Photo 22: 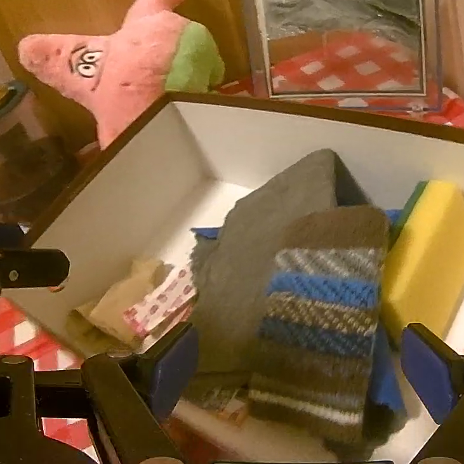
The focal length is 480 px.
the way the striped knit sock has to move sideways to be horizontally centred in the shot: left.
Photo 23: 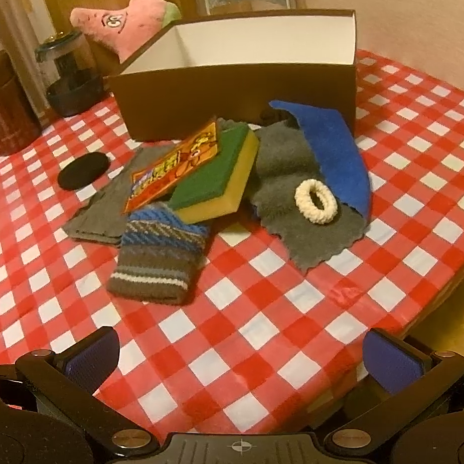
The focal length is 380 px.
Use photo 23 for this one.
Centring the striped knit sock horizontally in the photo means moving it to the right.
